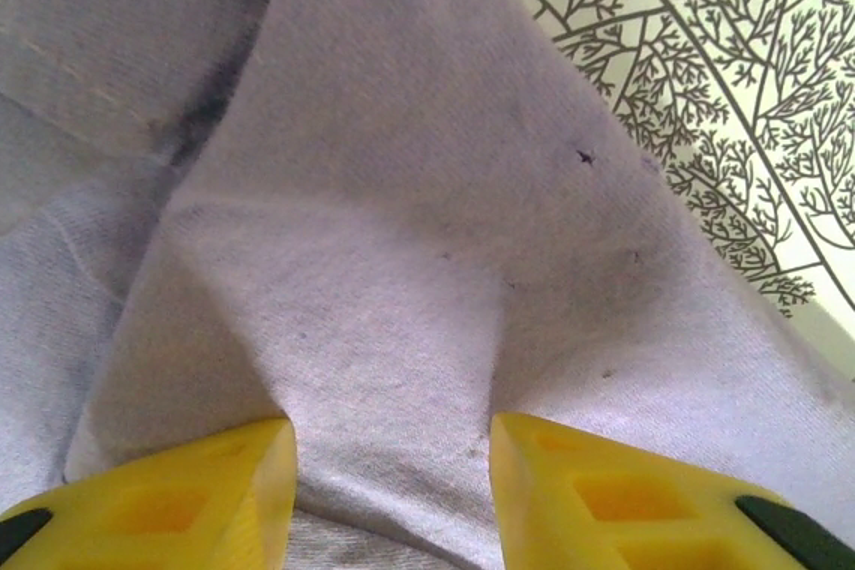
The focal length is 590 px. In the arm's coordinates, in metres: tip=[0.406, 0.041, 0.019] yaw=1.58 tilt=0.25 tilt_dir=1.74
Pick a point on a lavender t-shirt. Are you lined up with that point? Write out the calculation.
Lavender t-shirt: pixel (375, 210)
Spot straight below the gripper: (391, 439)
Error right in the image ≈ -0.003 m
Error up in the image ≈ 0.041 m
Image right, in the arm's axes = (cos(yaw), sin(yaw)) = (cos(1.58), sin(1.58)) = (-0.009, 1.000)
Image up, in the arm's axes = (-sin(yaw), cos(yaw)) = (-1.000, -0.009)
Move = error right × image right + error up × image up = -0.003 × (-0.009, 1.000) + 0.041 × (-1.000, -0.009) = (-0.041, -0.003) m
New position = tip + move = (0.406, 0.041) + (-0.041, -0.003) = (0.365, 0.038) m
Length of the move = √((-0.041)² + (-0.003)²) = 0.041 m
Lined up (within 0.02 m)? 0.041 ≥ 0.02, so no
